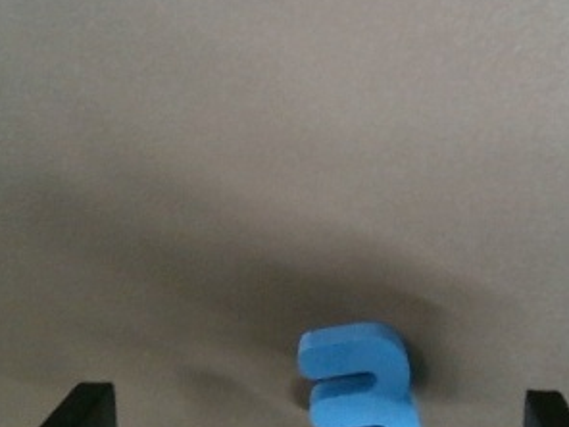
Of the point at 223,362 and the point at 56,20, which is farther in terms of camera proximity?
the point at 223,362

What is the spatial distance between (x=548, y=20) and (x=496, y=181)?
3.6cm

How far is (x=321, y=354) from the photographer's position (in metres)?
0.17

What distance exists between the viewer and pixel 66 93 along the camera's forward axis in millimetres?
162

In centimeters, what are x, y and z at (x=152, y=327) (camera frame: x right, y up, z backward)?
(-3.0, -2.6, -17.8)

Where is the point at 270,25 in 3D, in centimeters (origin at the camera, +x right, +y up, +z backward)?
(-0.3, 3.9, -15.3)

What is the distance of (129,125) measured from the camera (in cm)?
16.3

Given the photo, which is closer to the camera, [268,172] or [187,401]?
[268,172]

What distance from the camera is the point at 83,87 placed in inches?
6.33

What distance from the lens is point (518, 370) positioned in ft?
0.57

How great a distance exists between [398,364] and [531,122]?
2.39 inches

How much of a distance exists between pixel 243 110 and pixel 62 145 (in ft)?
0.13

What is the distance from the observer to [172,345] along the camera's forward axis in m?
0.18

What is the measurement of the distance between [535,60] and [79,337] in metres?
0.12

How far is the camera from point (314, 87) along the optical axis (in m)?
0.16

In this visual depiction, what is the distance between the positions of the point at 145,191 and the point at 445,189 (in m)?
0.07

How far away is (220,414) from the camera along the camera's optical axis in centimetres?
18.4

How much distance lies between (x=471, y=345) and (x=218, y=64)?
0.09m

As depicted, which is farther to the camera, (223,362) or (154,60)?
(223,362)

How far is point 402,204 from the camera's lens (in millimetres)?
163

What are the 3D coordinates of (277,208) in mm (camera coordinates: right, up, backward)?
(-1, 1, -166)
